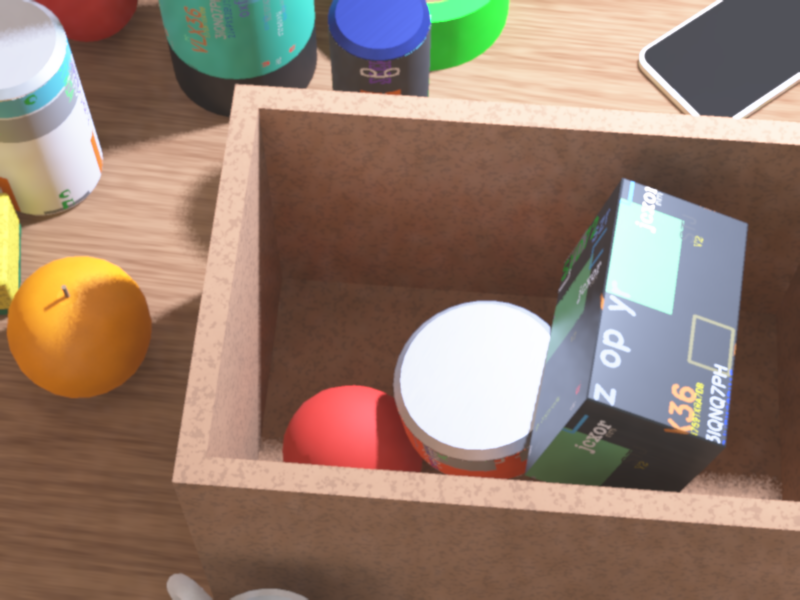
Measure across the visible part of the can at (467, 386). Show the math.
Actual size ≈ 7.0 cm
Opposite edges: (395, 373), (538, 400)
Size in the image = sqrt((538 - 395)^2 + (400 - 373)^2) = 146 px
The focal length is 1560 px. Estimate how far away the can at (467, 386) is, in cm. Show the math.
Distance = focal length * actual size / size in the image = 1560 * 7.0 / 146 = 74.8 cm
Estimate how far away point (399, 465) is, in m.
0.765
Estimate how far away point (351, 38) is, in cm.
79.4
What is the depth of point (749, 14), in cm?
95.8
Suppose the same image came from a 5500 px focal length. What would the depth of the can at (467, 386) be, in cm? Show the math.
Distance = focal length * actual size / size in the image = 5500 * 7.0 / 146 = 263.7 cm
